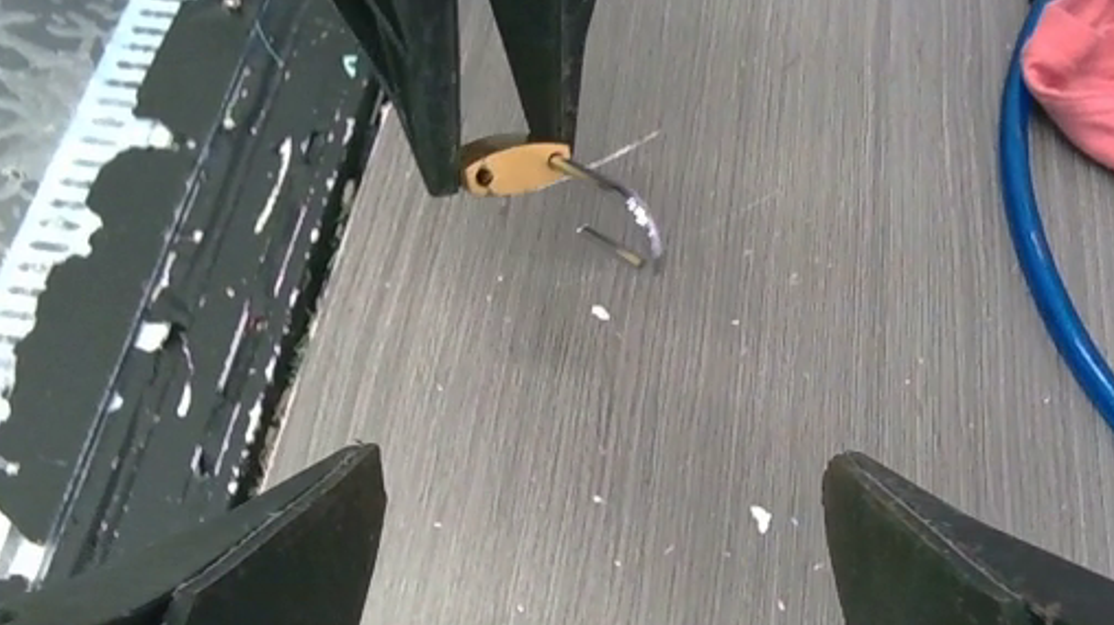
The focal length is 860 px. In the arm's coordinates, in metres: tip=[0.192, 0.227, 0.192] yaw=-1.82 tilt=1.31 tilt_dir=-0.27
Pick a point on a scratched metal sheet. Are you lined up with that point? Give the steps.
Scratched metal sheet: at (588, 619)
Where the gripper would land, going straight down: (568, 621)
Error right in the picture ~ 0.007 m
Error up in the picture ~ 0.001 m
Picture right, in the arm's axes = (cos(yaw), sin(yaw)) = (cos(-1.82), sin(-1.82)) = (-0.247, -0.969)
Picture up, in the arm's axes = (-sin(yaw), cos(yaw)) = (0.969, -0.247)
Move = error right * picture right + error up * picture up = 0.007 * (-0.247, -0.969) + 0.001 * (0.969, -0.247) = (-0.001, -0.007) m
Goal = tip + move = (0.192, 0.227) + (-0.001, -0.007) = (0.191, 0.220) m
Distance to move = sqrt((-0.001)**2 + (-0.007)**2) = 0.007 m
Lined up (within 0.02 m)? 0.007 < 0.02, so yes
